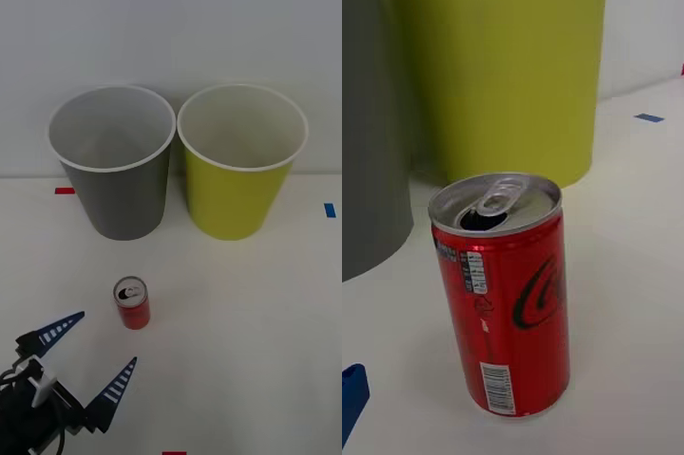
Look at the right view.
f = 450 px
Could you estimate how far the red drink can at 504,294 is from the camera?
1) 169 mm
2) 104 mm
1

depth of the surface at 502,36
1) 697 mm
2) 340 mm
2

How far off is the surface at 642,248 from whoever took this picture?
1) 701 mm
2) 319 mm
2

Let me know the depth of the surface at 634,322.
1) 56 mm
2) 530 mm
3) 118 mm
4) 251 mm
4

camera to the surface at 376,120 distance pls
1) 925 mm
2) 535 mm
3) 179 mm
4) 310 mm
4

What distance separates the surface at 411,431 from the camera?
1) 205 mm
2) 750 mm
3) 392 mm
1

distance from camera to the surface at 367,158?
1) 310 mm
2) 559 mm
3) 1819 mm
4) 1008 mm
1

